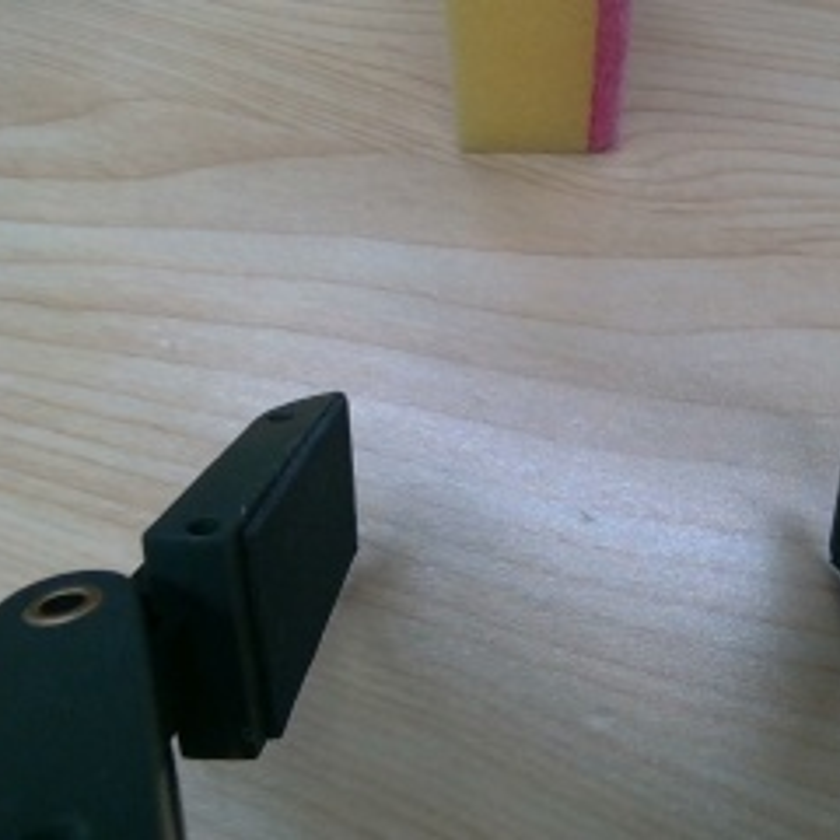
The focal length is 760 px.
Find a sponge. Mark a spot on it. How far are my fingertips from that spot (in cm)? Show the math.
Where the fingertips would meet: at (594, 464), depth ~ 11.2 cm
Sponge: at (537, 47), depth ~ 12.7 cm
Ahead = object depth - fingertip depth = 12.7 - 11.2 = 1.5 cm
Right of the fingertips ~ -0.8 cm
Down from the fingertips ~ -6.9 cm
Distance = sqrt(ahead**2 + right**2 + down**2) = sqrt(1.5**2 + (-0.8)**2 + (-6.9)**2) = 7.1 cm
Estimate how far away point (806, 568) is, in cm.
10.8
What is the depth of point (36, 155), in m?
0.151
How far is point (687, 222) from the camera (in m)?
0.140
